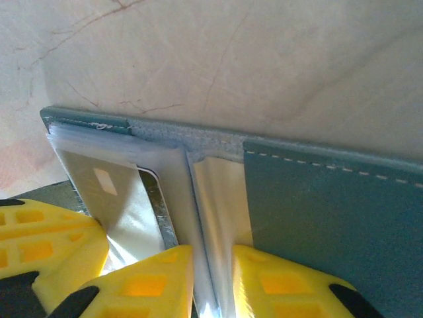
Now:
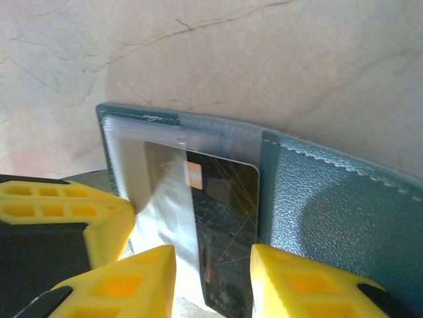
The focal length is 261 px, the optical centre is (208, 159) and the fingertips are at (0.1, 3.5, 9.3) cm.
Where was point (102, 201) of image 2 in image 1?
[61, 228]
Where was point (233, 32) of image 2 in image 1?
[178, 8]
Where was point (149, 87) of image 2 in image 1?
[91, 86]
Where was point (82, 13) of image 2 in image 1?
out of view
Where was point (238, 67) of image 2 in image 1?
[192, 57]
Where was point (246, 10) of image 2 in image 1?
out of view
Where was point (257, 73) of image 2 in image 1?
[217, 64]
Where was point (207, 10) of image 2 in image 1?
out of view
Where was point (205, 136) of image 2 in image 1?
[163, 149]
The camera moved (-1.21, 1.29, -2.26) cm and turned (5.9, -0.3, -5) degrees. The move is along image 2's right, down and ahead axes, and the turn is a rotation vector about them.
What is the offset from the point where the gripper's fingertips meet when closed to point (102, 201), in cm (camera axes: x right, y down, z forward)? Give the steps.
Same point in image 1: (61, 228)
Lens distortion: small
Corrected for the turn = (61, 228) rotated by (-5.9, 0.3, 5) degrees = (52, 244)
Disparity in x = 52 − 102 = -50 px
Pixels from centre = 52 − 208 = -156 px
Depth = (focal length × move right − pixels from centre × move ahead) / disparity = (261 × (-1.21) − (-156) × (-2.26)) / (-50) = (-315.81 − 352.56) / (-50) = -668.37 / (-50) = 13.4 cm
Right of the camera = (x − centre x) × depth / focal length = (102 − 208) × 13.4 / 261 = -5.4 cm
Down from the camera = (y − centre y) × depth / focal length = (201 − 159) × 13.4 / 261 = 2.2 cm
From the fingertips = (right, down, depth) − fingertips = (-5.4, 2.2, 13.4) − (0.1, 3.5, 9.3) = (-5.5, -1.3, 4.1) cm
If I closed now, would that point be between the fingertips? no
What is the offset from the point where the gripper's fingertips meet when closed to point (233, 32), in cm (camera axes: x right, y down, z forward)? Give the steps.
Same point in image 1: (178, 8)
Lens distortion: small
Corrected for the turn = (178, 8) rotated by (-5.9, 0.3, 5) degrees = (192, 40)
Disparity in x = 192 − 233 = -41 px
Pixels from centre = 192 − 208 = -16 px
Depth = (focal length × move right − pixels from centre × move ahead) / disparity = (261 × (-1.21) − (-16) × (-2.26)) / (-41) = (-315.81 − 36.16) / (-41) = -351.97 / (-41) = 8.6 cm
Right of the camera = (x − centre x) × depth / focal length = (233 − 208) × 8.6 / 261 = 0.8 cm
Down from the camera = (y − centre y) × depth / focal length = (32 − 159) × 8.6 / 261 = -4.2 cm
From the fingertips = (right, down, depth) − fingertips = (0.8, -4.2, 8.6) − (0.1, 3.5, 9.3) = (0.7, -7.7, -0.7) cm
If I closed now, would that point be between the fingertips? no
